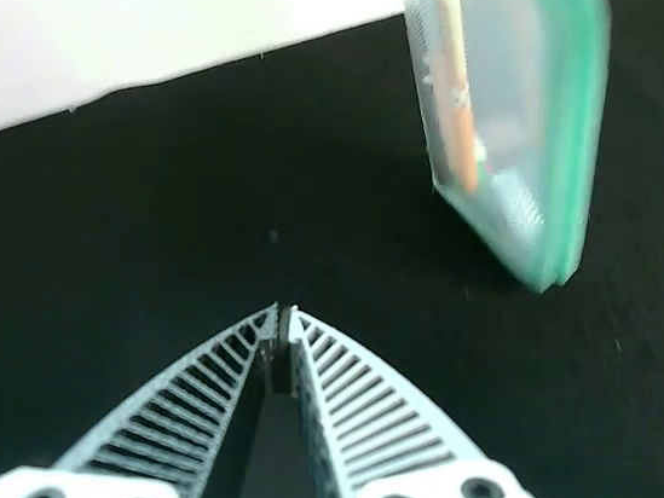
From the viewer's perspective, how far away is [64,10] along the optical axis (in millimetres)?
455

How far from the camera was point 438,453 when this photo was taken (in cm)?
8.8

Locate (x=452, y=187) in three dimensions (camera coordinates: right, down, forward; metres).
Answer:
(0.083, -0.042, 0.375)

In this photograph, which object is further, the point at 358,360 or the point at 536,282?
the point at 536,282

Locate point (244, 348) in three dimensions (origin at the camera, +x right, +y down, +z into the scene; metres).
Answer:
(-0.019, 0.022, 0.121)

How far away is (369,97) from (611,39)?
0.199m

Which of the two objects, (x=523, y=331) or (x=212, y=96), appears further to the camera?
(x=212, y=96)

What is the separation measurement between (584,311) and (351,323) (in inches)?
5.75

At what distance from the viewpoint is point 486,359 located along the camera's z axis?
33.6 centimetres

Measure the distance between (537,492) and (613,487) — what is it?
0.129ft

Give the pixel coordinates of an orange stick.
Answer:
(454,87)

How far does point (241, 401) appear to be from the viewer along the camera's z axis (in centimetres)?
10.6

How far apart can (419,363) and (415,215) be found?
112 mm

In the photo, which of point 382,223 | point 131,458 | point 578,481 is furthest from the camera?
point 382,223

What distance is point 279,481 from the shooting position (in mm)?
326

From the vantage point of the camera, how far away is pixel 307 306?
38.1 centimetres

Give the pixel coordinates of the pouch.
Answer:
(503, 109)

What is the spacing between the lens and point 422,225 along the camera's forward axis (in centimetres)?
39.5

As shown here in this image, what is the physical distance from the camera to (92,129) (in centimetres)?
53.6
